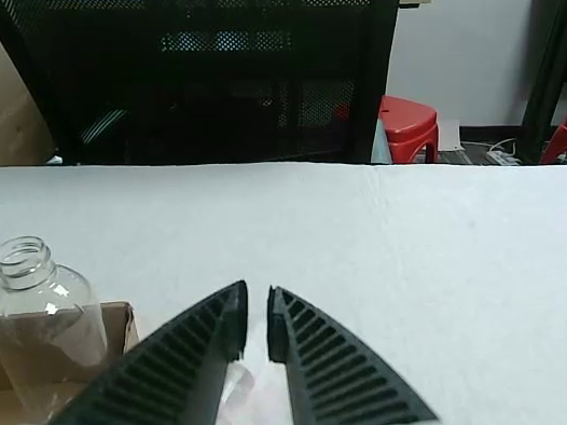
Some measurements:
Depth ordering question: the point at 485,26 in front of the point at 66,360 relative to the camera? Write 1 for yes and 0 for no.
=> 0
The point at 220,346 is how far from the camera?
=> 4.7 inches.
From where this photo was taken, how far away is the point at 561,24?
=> 77.2 inches.
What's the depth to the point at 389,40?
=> 21.2 inches.
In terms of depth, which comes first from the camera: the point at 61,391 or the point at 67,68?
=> The point at 61,391.
